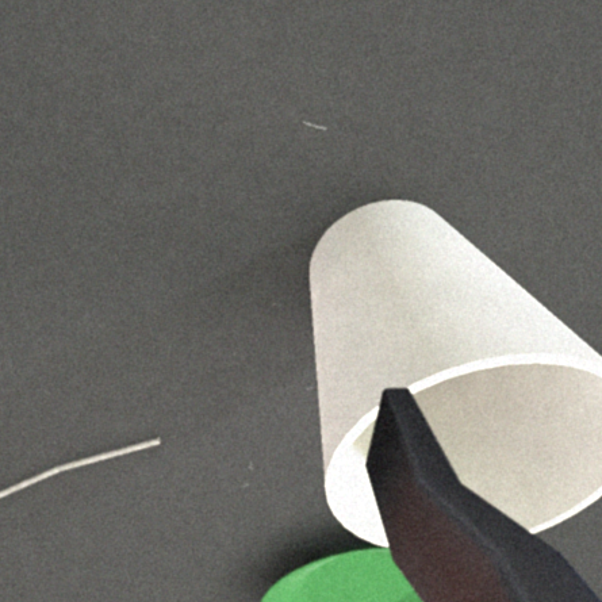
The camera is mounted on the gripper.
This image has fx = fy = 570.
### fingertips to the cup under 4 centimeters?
No

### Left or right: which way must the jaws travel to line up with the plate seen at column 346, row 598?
For the plate, it's right.

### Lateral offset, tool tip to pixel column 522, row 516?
That's 12 centimeters to the right.

